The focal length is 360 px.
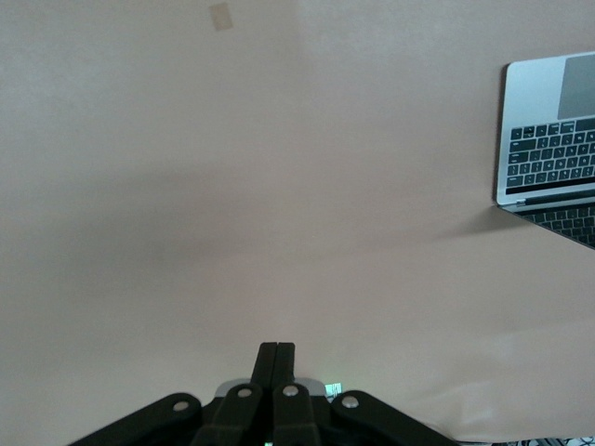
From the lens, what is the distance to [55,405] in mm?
663

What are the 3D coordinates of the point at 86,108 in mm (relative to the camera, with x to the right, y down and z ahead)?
(-288, -161, 482)

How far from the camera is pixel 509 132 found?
0.53 metres

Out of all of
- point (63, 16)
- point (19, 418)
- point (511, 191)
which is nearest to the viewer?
point (63, 16)

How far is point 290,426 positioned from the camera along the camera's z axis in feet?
0.31

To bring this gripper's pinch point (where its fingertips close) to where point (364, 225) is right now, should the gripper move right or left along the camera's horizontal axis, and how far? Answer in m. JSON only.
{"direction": "right", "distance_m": 0.113}

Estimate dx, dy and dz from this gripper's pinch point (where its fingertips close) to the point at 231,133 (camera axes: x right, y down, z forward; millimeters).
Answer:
(-86, -195, 344)

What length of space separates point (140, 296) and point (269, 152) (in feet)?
1.05

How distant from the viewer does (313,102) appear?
0.50m

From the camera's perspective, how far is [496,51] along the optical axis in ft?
1.61

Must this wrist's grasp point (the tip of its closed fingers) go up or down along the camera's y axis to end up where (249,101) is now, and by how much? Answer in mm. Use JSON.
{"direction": "up", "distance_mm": 235}

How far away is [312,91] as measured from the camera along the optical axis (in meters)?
0.49

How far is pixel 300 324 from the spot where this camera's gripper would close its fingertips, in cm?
48.3

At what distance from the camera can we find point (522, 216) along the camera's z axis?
510 millimetres

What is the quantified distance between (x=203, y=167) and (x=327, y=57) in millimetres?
231

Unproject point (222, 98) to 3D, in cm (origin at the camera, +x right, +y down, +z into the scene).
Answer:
(-10.6, -17.6, 49.0)

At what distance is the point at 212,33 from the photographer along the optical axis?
1.512 ft

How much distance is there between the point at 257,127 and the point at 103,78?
0.691ft

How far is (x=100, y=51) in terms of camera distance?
45.9 centimetres

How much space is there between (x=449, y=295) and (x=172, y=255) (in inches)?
18.75

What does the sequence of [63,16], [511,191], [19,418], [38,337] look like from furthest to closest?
[19,418]
[38,337]
[511,191]
[63,16]

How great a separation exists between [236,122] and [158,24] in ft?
0.50

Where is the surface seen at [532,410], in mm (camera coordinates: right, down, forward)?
(491, 388, 756)

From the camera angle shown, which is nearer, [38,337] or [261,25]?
[261,25]

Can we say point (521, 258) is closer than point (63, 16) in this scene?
No

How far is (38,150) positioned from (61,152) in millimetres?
30
